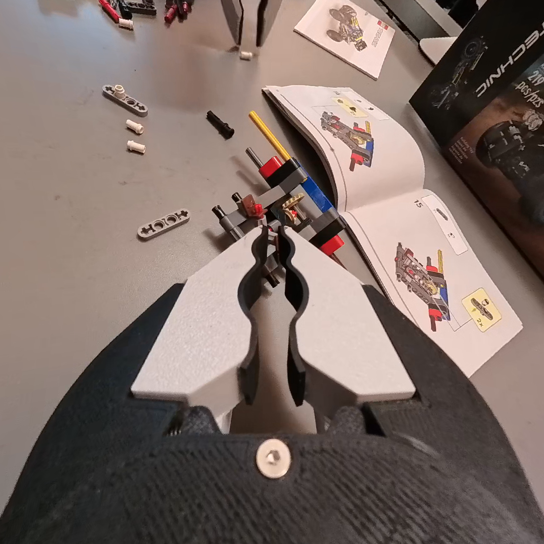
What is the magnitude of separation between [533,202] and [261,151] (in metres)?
0.230

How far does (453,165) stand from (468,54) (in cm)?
9.4

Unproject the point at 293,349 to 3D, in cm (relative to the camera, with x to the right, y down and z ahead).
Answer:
(0.5, 1.9, 7.5)

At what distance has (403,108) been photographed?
0.994 ft

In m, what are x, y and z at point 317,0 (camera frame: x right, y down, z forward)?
(0.053, -0.326, 0.329)

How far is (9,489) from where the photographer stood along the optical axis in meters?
0.111

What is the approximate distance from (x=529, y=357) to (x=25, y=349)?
0.309 meters

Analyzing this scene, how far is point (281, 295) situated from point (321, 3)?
37.2cm

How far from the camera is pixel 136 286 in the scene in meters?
0.151

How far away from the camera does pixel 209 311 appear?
3.34 inches

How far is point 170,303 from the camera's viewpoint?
8.7 centimetres

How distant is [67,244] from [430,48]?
1.611 feet

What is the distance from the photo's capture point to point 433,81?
10.90 inches

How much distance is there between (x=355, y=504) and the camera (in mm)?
47

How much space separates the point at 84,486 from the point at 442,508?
0.182 ft

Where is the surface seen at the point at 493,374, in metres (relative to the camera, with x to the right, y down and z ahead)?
(0.149, 0.068, 0.202)

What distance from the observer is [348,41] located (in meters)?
0.319

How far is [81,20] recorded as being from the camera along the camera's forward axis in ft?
0.678
